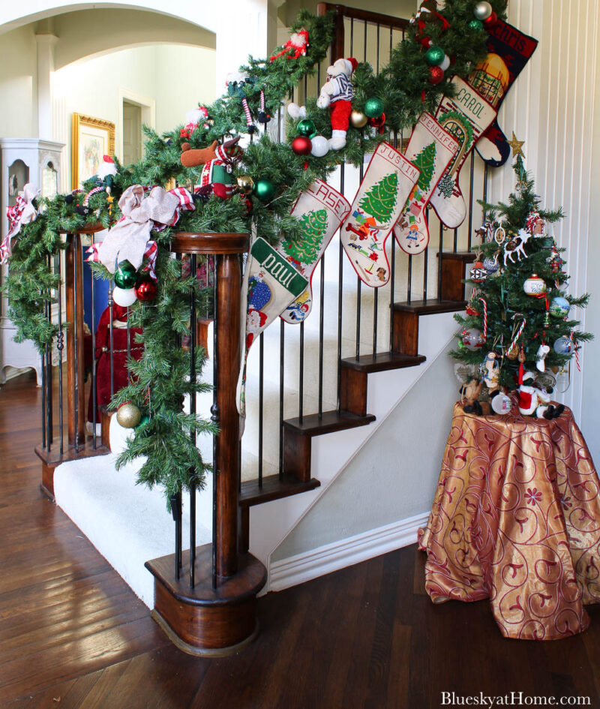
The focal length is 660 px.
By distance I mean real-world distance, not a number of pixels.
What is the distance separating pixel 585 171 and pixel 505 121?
487 mm

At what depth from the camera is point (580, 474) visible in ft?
7.72

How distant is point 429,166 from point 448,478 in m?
1.17

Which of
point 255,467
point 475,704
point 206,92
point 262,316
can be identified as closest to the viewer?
point 475,704

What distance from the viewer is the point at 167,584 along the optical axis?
79.2 inches

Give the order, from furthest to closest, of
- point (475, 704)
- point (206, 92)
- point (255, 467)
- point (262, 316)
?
1. point (206, 92)
2. point (255, 467)
3. point (262, 316)
4. point (475, 704)

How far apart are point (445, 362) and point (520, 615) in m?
1.04

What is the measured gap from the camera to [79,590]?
2.29 m

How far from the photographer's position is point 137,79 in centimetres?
771

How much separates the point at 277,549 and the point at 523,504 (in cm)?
87

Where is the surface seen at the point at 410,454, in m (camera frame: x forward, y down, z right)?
(2.74, 0.41, 0.46)

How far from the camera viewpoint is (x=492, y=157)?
2717 millimetres

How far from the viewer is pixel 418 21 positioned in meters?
2.38

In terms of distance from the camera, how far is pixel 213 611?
1940mm

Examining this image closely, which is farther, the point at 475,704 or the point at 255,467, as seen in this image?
the point at 255,467

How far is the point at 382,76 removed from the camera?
7.38 feet

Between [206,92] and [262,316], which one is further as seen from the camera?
[206,92]

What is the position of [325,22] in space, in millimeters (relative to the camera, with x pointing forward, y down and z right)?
(2139, -1078, 84)

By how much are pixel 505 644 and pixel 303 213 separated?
4.94 feet

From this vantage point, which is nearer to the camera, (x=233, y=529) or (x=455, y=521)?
(x=233, y=529)

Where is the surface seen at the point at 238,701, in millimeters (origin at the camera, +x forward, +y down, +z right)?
(1775, 936, -165)

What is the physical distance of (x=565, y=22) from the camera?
2.75 m

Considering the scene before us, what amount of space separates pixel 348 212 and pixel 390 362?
614mm
